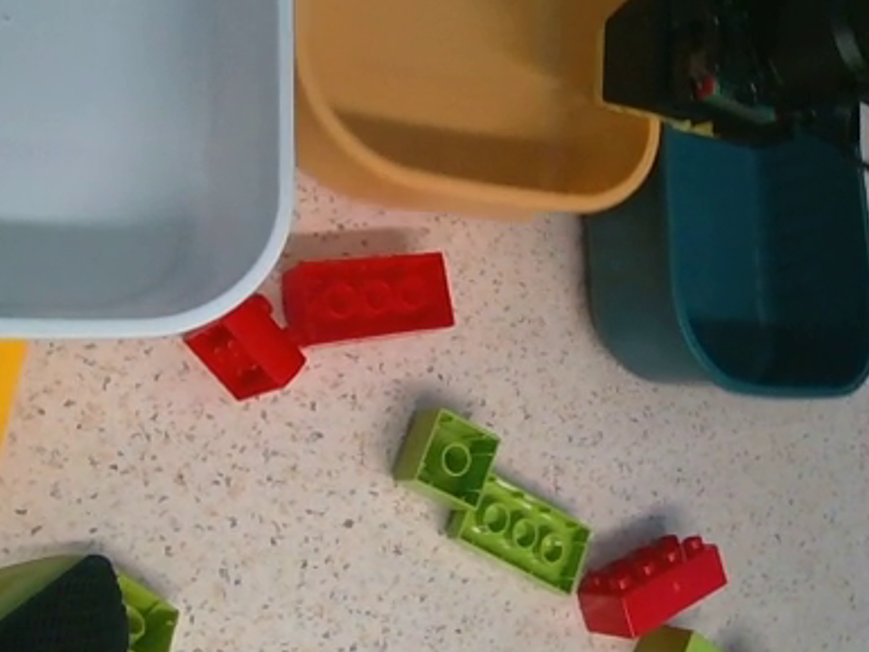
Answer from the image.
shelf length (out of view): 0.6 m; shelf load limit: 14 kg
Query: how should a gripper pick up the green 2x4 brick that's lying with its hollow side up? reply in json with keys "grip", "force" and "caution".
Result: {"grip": "pinch it across its two long sides", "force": "firm but moderate, it's hard plastic", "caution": "the smaller green brick is touching one end, so avoid knocking it"}
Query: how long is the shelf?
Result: 0.6 m
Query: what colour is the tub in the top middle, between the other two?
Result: it's a yellowy orange.
Query: I need to line up with the white tub at (25,39). How far sideways (cm)?
Result: Laterally, the white tub at (25,39) lies away from the gripper tips by 17.3 cm left.
Query: if the hand moves 57 cm straight ahead, does it still fall short of the white tub at (25,39)
Write 1 for yes and 0 for no.
Result: 0
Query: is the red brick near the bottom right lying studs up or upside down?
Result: it's the right way up, with its studs showing on top.
